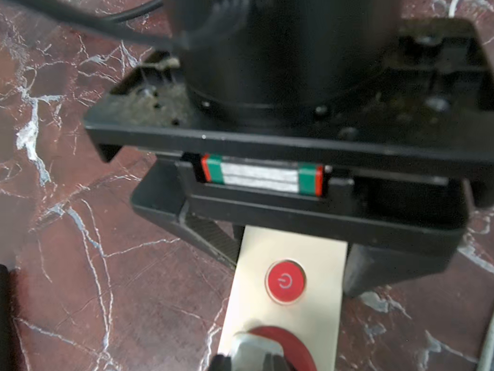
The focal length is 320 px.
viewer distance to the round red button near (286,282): 13 centimeters
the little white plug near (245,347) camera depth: 10 centimeters
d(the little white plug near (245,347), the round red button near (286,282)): 4 centimeters
